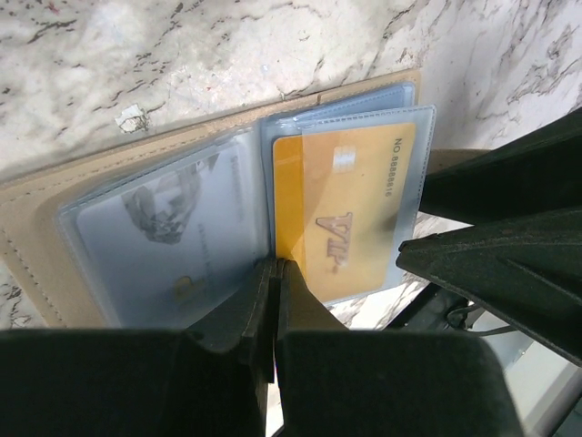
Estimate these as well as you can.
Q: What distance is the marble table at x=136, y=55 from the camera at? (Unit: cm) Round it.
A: 9
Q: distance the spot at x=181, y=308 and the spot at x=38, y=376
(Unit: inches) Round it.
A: 4
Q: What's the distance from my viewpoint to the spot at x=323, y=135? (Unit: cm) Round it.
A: 12
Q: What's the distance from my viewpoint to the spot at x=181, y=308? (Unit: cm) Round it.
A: 12
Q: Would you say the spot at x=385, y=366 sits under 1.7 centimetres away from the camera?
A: no
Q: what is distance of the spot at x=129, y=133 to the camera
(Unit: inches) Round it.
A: 4
